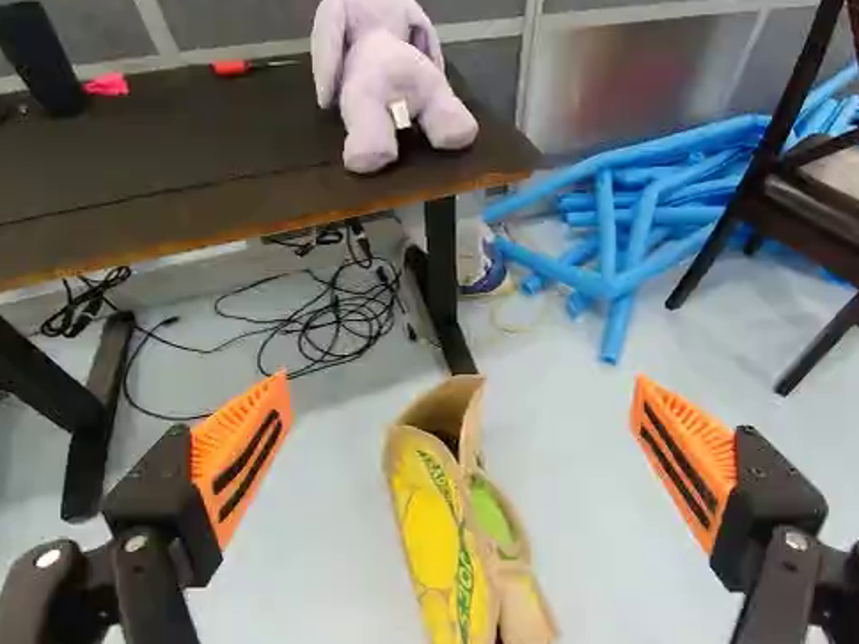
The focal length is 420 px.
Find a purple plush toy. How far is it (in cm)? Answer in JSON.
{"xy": [389, 80], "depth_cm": 56.7}
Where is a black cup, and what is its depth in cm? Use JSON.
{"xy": [39, 54], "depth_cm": 66.1}
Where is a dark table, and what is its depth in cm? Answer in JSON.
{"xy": [144, 199], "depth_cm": 57.1}
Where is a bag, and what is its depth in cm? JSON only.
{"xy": [439, 538], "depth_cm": 72.3}
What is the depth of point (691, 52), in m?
1.386
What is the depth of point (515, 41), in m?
1.188
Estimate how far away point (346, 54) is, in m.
0.633
